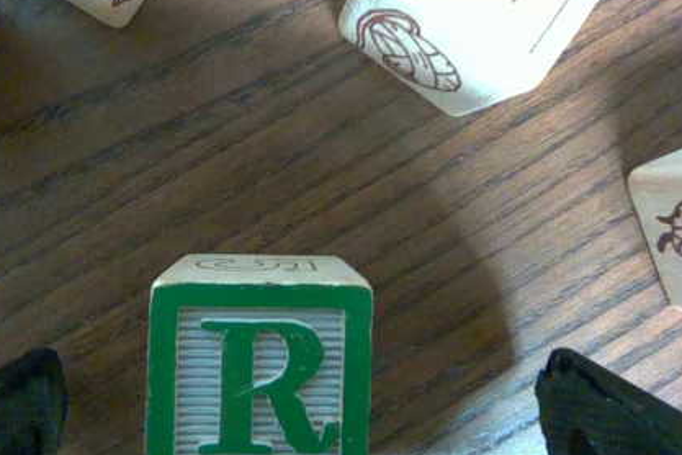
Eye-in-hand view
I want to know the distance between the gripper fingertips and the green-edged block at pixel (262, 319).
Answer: 3 cm.
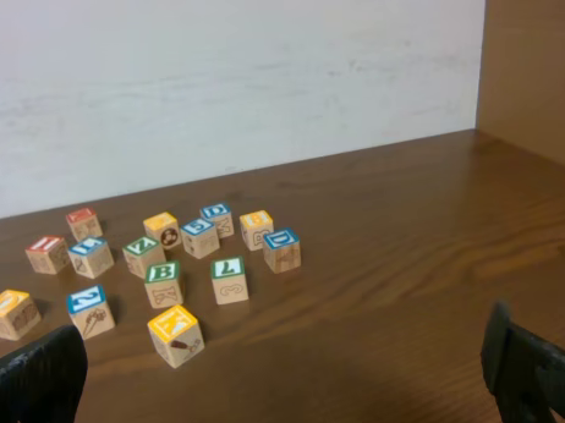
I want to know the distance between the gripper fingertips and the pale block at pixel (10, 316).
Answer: 34 cm.
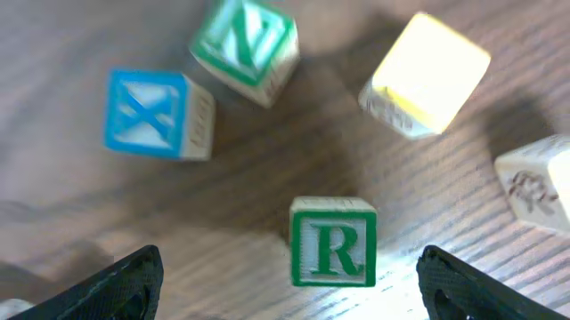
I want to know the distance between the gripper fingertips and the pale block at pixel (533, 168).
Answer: 10 cm.
